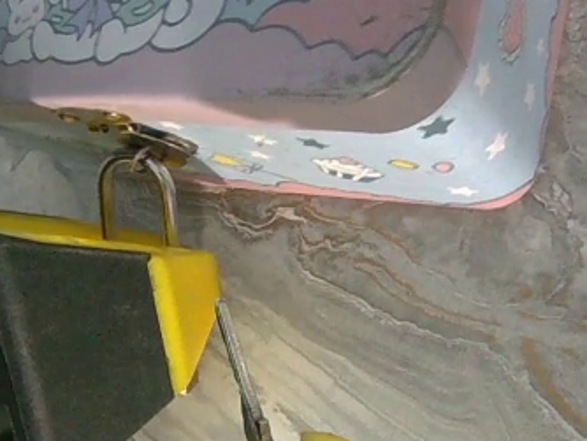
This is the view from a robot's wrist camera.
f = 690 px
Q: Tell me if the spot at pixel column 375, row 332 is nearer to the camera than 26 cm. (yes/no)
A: yes
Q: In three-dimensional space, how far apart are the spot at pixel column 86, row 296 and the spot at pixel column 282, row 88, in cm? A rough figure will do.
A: roughly 7 cm
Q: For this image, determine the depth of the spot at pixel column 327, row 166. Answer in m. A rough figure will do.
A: roughly 0.16 m
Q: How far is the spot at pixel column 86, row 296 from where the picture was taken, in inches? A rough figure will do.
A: roughly 6 in
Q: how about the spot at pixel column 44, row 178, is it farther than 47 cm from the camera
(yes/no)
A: no
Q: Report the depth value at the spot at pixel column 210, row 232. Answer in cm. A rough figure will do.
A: roughly 22 cm
